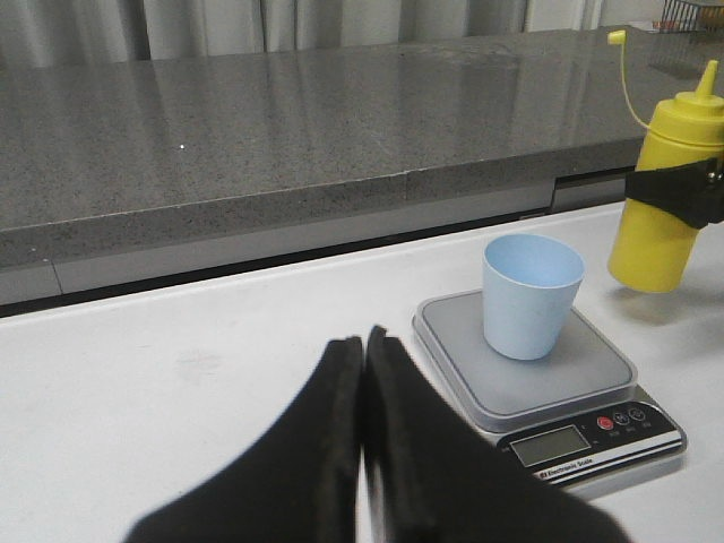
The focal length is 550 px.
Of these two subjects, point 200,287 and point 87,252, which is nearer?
point 87,252

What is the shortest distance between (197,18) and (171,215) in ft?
2.165

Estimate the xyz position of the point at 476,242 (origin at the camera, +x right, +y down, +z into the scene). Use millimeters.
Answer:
(138, -5, 675)

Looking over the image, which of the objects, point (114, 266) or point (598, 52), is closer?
point (114, 266)

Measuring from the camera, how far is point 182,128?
739mm

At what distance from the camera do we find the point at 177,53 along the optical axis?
1.078 m

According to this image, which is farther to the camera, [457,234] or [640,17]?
[640,17]

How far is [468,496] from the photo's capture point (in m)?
0.065

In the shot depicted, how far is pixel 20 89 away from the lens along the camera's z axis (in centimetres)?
88.3

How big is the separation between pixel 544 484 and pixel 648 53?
1218 millimetres

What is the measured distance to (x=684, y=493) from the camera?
0.391 m

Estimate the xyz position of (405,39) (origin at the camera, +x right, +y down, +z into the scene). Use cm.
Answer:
(9.5, -46.3, 124.3)

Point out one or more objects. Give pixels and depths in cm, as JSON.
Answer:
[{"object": "cup", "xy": [528, 293], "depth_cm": 41.2}, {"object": "scale", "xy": [544, 378], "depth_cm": 43.7}]

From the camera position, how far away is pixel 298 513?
0.061m

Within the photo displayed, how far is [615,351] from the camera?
46.1cm

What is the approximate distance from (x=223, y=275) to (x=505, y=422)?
0.354 m

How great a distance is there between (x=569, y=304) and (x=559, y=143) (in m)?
0.326

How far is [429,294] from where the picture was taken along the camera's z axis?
0.587 metres
